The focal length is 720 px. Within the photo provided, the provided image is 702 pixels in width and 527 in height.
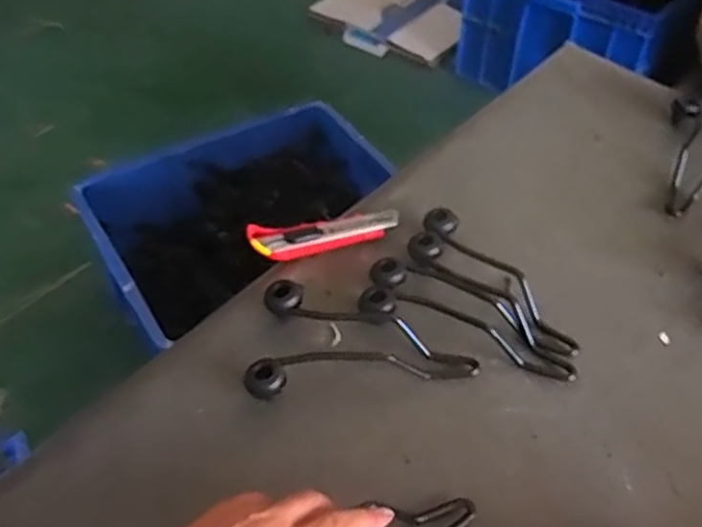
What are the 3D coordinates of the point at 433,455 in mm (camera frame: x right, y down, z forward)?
(67, 155, 582)

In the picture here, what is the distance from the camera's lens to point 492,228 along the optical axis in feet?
2.44

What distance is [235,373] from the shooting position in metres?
0.62

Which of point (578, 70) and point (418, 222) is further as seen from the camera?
point (578, 70)

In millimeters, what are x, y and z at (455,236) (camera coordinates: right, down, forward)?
(105, -27, 728)

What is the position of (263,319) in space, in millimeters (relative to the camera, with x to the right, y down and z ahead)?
(-81, 51, 667)

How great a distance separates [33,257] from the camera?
5.845 feet

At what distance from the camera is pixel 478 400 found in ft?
2.02

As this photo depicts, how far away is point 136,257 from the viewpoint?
1.50m

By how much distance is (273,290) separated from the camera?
0.67 meters

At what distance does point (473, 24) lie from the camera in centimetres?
210.1

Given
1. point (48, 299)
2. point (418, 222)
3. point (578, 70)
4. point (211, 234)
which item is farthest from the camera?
point (48, 299)

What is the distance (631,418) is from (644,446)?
2.7 cm

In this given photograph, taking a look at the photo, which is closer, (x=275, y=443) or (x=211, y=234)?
(x=275, y=443)

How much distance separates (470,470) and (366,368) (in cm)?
12.3

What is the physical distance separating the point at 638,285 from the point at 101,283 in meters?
1.20

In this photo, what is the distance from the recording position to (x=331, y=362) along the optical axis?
628 mm

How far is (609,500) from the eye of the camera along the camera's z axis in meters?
0.56

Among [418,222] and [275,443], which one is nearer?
[275,443]

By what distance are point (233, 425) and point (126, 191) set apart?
1.02 meters

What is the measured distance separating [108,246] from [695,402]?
1057 mm

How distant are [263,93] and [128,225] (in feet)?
2.69

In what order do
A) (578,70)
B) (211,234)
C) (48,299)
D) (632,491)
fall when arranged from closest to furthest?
(632,491) → (578,70) → (211,234) → (48,299)
